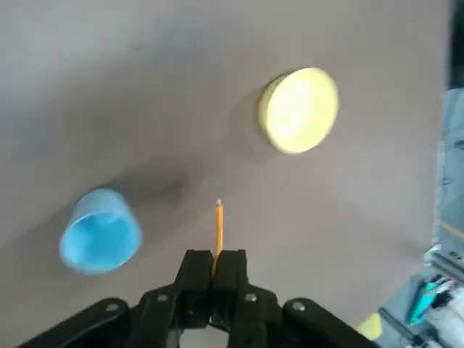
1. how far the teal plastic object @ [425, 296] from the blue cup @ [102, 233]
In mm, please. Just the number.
3083
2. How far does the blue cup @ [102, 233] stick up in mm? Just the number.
80
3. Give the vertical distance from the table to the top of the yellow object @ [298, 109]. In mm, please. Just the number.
44
